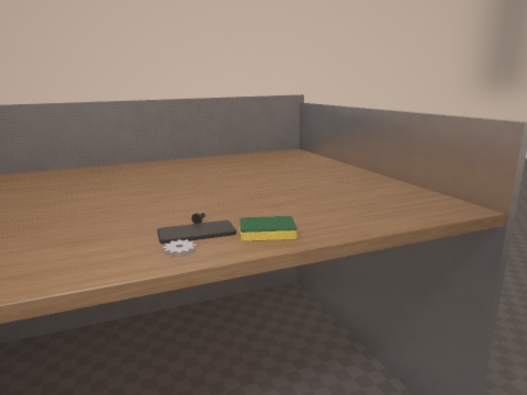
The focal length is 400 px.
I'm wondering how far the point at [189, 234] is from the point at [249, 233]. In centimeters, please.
11.9
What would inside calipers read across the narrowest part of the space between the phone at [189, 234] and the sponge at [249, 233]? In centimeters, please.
0.7
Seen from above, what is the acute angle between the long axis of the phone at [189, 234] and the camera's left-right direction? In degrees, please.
19
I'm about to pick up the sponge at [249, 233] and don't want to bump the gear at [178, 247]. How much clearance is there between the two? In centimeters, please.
8.7
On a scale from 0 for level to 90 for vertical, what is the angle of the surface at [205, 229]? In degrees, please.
1
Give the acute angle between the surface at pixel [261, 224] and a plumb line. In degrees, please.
88
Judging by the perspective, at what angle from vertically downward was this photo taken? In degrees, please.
74
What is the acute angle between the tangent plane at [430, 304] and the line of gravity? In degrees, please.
0
